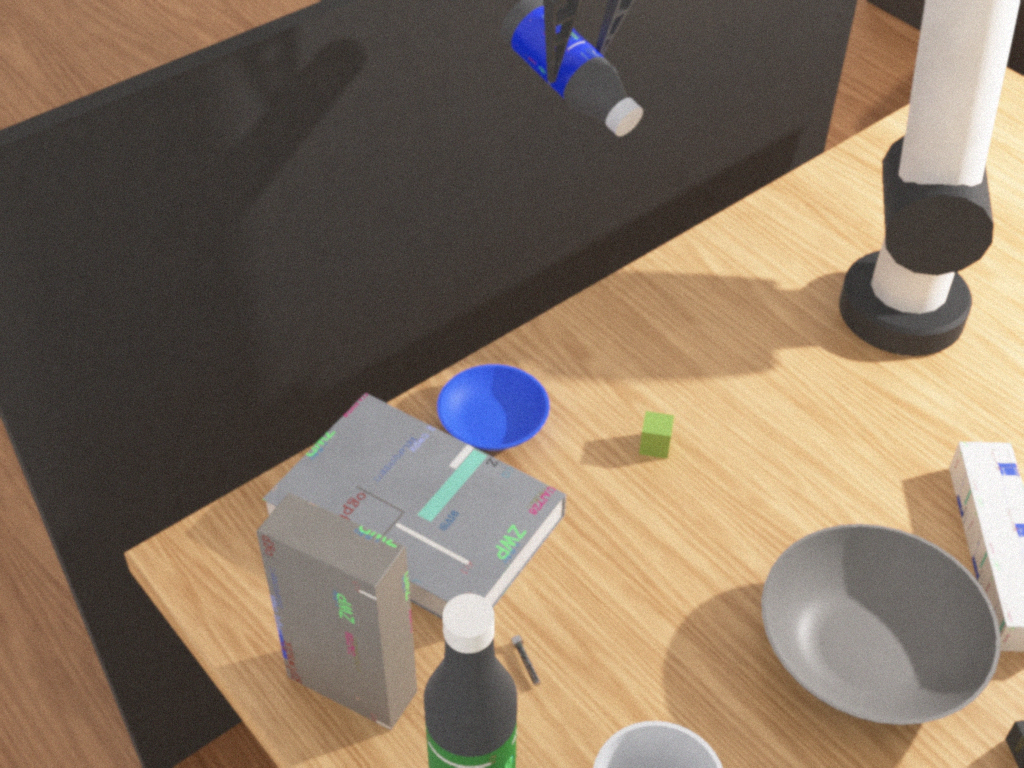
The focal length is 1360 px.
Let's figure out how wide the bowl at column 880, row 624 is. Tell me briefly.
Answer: Just about 17.6 centimetres.
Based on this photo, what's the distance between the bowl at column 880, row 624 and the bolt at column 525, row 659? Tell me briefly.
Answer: Roughly 28.0 centimetres in a straight line.
